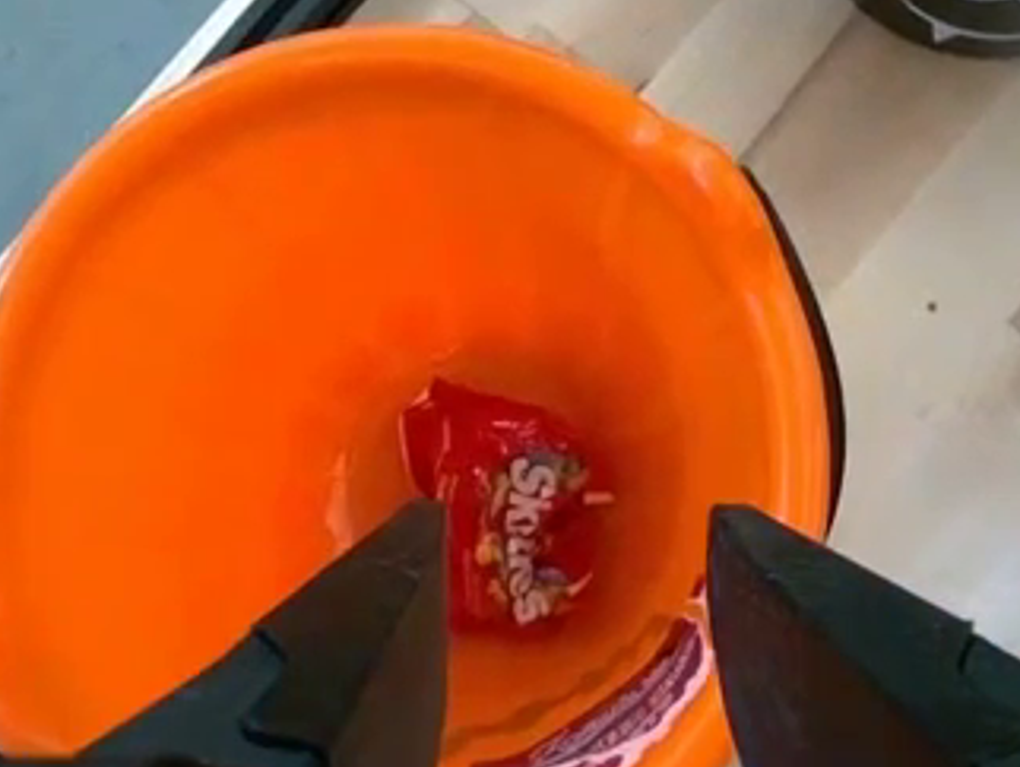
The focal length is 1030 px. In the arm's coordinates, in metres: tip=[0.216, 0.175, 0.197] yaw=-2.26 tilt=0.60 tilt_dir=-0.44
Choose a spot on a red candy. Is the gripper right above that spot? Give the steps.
Red candy: at (517, 515)
Going straight down, the gripper lands at: (636, 581)
Offset right in the picture ≈ -0.034 m
Offset up in the picture ≈ 0.019 m
Picture right, in the arm's axes = (cos(yaw), sin(yaw)) = (cos(-2.26), sin(-2.26)) = (-0.636, -0.772)
Picture up, in the arm's axes = (-sin(yaw), cos(yaw)) = (0.772, -0.636)
Move = offset right · picture right + offset up · picture up = -0.034 · (-0.636, -0.772) + 0.019 · (0.772, -0.636) = (0.036, 0.014) m
New position = tip + move = (0.216, 0.175) + (0.036, 0.014) = (0.252, 0.189) m
Length of the move = √(0.036² + 0.014²) = 0.039 m
Lined up (within 0.02 m)? 0.039 ≥ 0.02, so no
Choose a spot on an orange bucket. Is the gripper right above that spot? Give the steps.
Orange bucket: at (166, 331)
Going straight down, the gripper lands at: (636, 581)
Offset right in the picture ≈ -0.105 m
Offset up in the picture ≈ 0.056 m
Picture right, in the arm's axes = (cos(yaw), sin(yaw)) = (cos(-2.26), sin(-2.26)) = (-0.636, -0.772)
Picture up, in the arm's axes = (-sin(yaw), cos(yaw)) = (0.772, -0.636)
Move = offset right · picture right + offset up · picture up = -0.105 · (-0.636, -0.772) + 0.056 · (0.772, -0.636) = (0.110, 0.045) m
New position = tip + move = (0.216, 0.175) + (0.110, 0.045) = (0.326, 0.220) m
Length of the move = √(0.110² + 0.045²) = 0.119 m
Lined up (within 0.02 m)? 0.119 ≥ 0.02, so no
